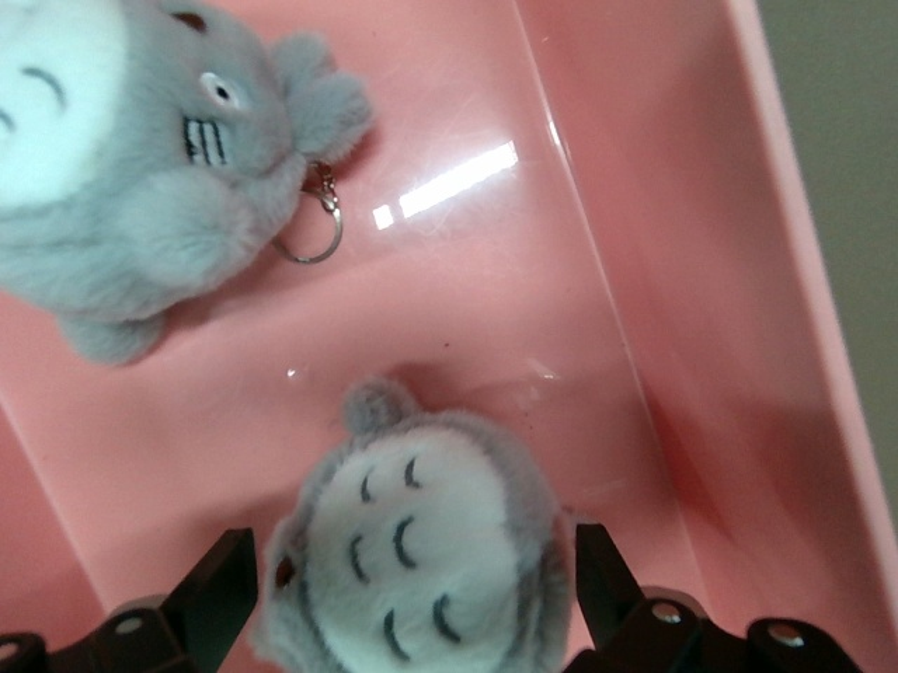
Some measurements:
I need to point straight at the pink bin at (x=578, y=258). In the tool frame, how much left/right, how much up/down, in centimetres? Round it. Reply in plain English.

Shift 5cm right and 8cm up.

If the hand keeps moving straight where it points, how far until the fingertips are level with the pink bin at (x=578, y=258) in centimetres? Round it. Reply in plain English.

Roughly 3cm.

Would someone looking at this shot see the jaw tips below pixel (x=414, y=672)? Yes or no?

No.

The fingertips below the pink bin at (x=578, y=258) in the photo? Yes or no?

Yes.

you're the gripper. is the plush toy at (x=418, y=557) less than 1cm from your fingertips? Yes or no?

no

